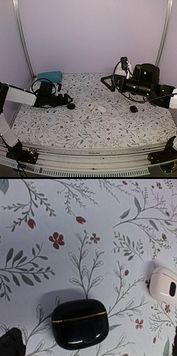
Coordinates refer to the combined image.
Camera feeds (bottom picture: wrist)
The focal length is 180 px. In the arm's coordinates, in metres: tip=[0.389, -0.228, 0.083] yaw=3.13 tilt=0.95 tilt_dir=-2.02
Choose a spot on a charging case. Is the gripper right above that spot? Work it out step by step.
Charging case: pixel (79, 324)
Where the gripper would land: (64, 332)
Error right in the image ≈ 0.013 m
Error up in the image ≈ 0.008 m
Image right, in the arm's axes = (cos(yaw), sin(yaw)) = (cos(3.13), sin(3.13)) = (-1.000, 0.012)
Image up, in the arm's axes = (-sin(yaw), cos(yaw)) = (-0.012, -1.000)
Move = error right × image right + error up × image up = 0.013 × (-1.000, 0.012) + 0.008 × (-0.012, -1.000) = (-0.013, -0.008) m
New position = tip + move = (0.389, -0.228) + (-0.013, -0.008) = (0.376, -0.236) m
Distance to move = √((-0.013)² + (-0.008)²) = 0.015 m
Lined up (within 0.02 m)? 0.015 < 0.02, so yes
